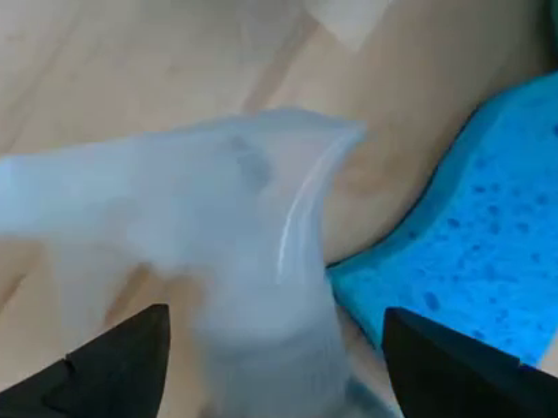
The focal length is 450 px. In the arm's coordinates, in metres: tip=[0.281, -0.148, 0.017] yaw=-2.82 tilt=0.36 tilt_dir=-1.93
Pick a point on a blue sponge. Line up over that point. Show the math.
Blue sponge: at (540, 202)
Spot straight below the gripper: (253, 303)
Error right in the image ~ 0.086 m
Error up in the image ~ 0.031 m
Image right, in the arm's axes = (cos(yaw), sin(yaw)) = (cos(-2.82), sin(-2.82)) = (-0.949, -0.316)
Image up, in the arm's axes = (-sin(yaw), cos(yaw)) = (0.316, -0.949)
Move = error right * image right + error up * image up = 0.086 * (-0.949, -0.316) + 0.031 * (0.316, -0.949) = (-0.072, -0.057) m
Target = tip + move = (0.281, -0.148) + (-0.072, -0.057) = (0.209, -0.205) m
Distance to move = sqrt((-0.072)**2 + (-0.057)**2) = 0.092 m
Already lined up (within 0.02 m)? 0.092 >= 0.02, so no
